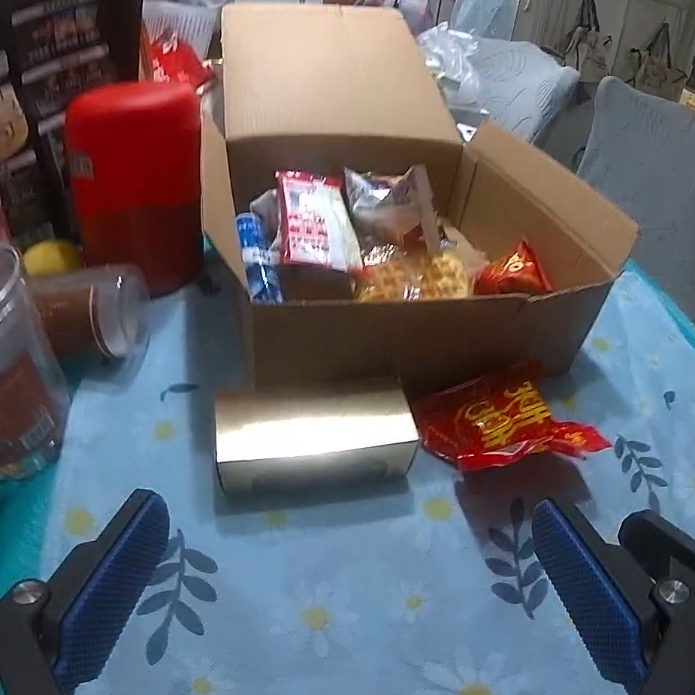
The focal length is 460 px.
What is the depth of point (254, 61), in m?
0.389
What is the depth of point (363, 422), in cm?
22.7
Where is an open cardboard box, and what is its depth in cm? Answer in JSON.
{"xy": [394, 335], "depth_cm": 23.2}
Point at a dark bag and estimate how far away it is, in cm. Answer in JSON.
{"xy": [25, 72], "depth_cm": 24.5}
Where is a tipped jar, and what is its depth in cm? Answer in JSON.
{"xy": [93, 316], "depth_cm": 24.2}
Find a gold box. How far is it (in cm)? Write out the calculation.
Pixel: (315, 440)
Endpoints: (215, 444), (414, 422)
Size in pixels = sqrt((414 - 215)^2 + (444 - 422)^2) = 200 px
Physical size: about 9.8 cm
Depth = focal length * physical size / size in pixels = 460 * 9.8 / 200 = 22.5 cm
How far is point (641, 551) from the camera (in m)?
0.109
